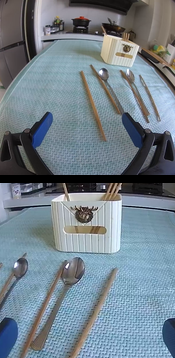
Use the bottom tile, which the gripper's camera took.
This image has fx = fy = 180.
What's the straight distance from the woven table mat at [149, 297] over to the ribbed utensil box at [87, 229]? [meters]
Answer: 0.202 m
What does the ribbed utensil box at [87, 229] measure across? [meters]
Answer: 0.154 m
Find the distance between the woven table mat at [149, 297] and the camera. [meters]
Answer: 0.273 m
